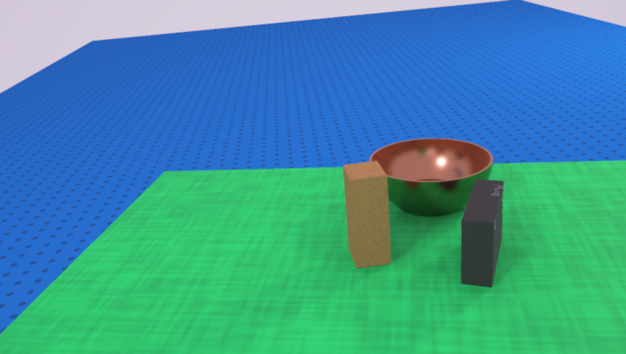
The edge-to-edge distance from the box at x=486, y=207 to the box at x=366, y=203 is 41 millimeters.
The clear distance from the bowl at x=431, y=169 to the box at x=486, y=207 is 17 millimeters.
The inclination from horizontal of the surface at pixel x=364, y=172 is 0 degrees.
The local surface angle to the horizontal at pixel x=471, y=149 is 83 degrees.
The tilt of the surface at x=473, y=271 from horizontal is 90 degrees.
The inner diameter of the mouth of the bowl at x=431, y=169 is 78 millimeters.
